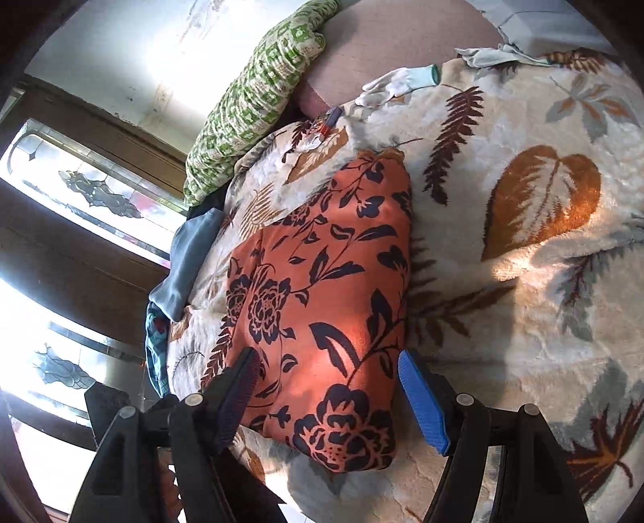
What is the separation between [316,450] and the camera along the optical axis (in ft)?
0.48

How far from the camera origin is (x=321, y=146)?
17.37 inches

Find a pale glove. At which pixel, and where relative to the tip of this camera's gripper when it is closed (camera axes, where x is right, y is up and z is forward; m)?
(402, 82), offset (0.135, 0.398, 0.191)

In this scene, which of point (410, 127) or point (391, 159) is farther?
point (410, 127)

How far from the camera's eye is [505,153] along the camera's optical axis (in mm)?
189

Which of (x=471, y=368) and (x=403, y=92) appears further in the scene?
(x=403, y=92)

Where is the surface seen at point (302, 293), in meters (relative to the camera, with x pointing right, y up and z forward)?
(-0.021, -0.009, 0.214)

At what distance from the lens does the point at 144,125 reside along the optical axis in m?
0.83

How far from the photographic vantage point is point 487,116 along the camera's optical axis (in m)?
0.21

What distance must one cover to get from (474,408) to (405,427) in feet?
0.40

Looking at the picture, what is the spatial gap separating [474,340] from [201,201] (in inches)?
31.20

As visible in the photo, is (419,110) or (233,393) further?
(419,110)

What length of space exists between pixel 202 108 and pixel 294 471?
1.34 m

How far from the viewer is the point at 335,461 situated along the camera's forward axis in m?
0.14

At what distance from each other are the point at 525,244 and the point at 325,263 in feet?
0.58

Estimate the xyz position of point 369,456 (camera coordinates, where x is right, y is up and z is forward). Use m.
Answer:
(0.028, -0.114, 0.133)

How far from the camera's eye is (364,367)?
0.15 metres

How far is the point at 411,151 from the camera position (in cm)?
27.9
